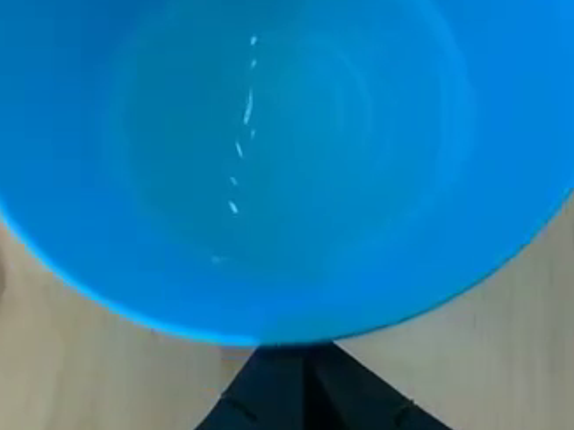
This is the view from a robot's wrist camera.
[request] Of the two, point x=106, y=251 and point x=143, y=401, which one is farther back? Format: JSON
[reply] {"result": "point x=143, y=401"}
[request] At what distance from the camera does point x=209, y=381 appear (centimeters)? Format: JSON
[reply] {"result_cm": 13.1}
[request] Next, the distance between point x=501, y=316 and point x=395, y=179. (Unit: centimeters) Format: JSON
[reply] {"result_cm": 4.0}
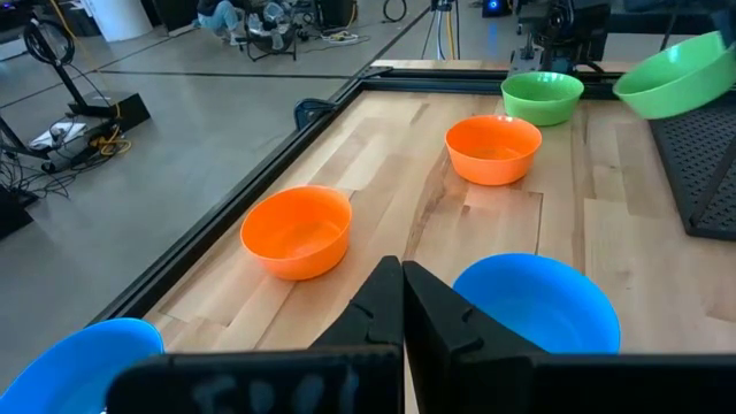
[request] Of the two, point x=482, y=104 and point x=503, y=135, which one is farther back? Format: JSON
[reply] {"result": "point x=482, y=104"}
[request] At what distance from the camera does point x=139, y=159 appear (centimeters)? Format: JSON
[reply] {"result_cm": 268.5}
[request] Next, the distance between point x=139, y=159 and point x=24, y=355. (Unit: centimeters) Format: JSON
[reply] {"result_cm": 154.5}
